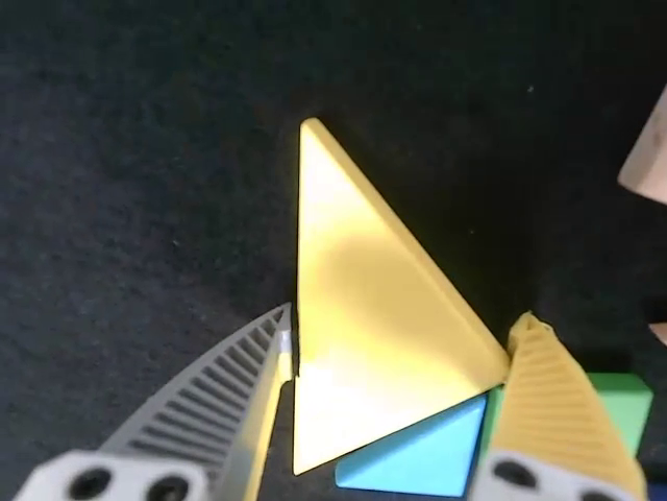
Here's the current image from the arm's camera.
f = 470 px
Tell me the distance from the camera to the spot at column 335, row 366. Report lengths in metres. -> Somewhere near 0.114 m.
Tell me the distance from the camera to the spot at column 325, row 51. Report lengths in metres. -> Somewhere near 0.092 m.
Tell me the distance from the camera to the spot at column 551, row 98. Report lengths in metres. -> Somewhere near 0.093 m.
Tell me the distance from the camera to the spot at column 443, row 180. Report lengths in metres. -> Somewhere near 0.101 m.
